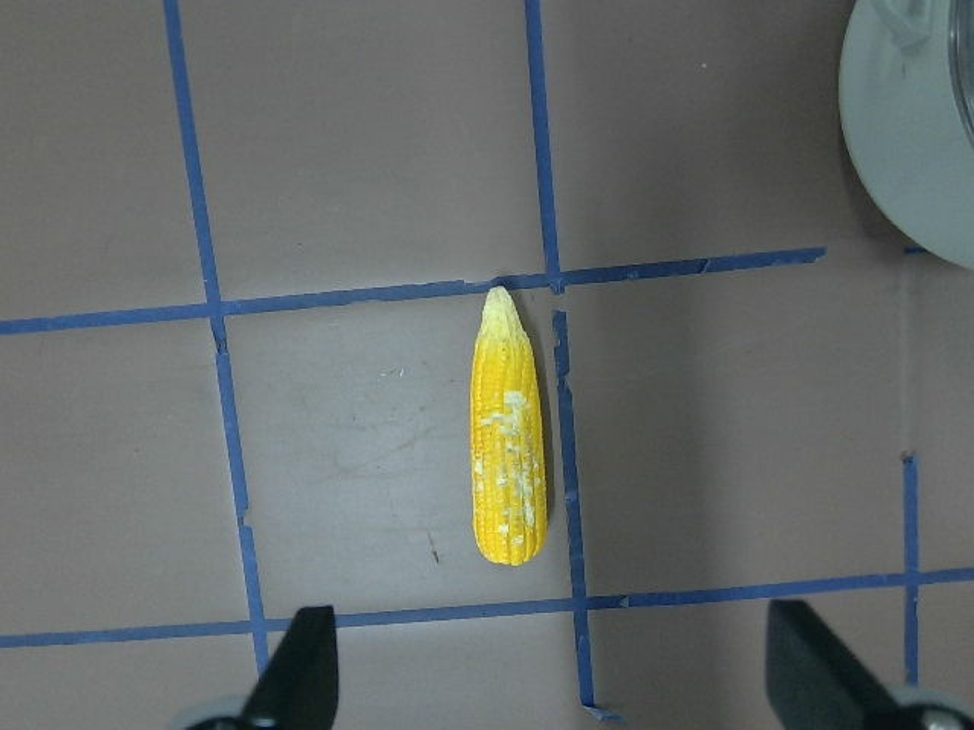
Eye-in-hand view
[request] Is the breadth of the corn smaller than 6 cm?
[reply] yes
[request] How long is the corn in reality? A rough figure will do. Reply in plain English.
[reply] Lengthwise, the corn comes in at around 18 cm.
